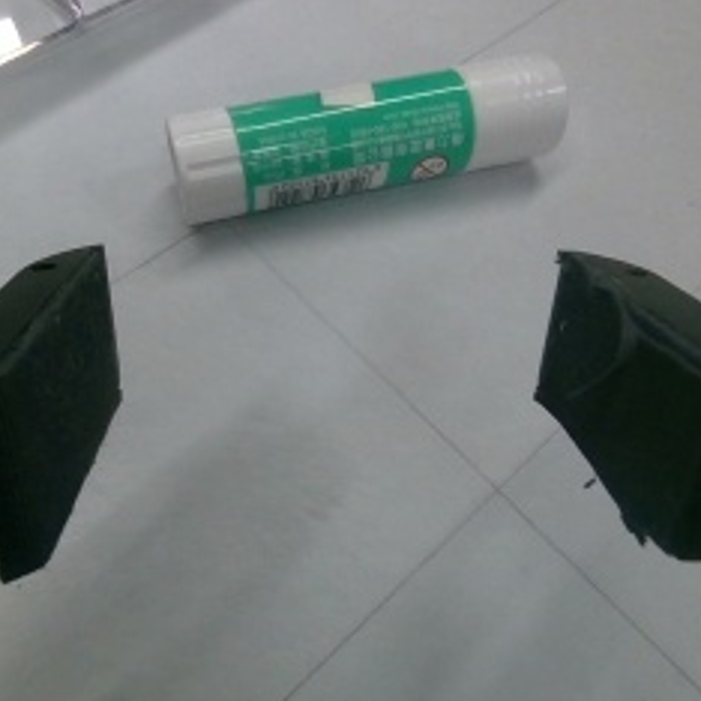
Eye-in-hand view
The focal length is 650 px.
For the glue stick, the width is 2.3 cm.
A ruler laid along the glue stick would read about 9.6 cm.
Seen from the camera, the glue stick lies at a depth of 15.0 cm.
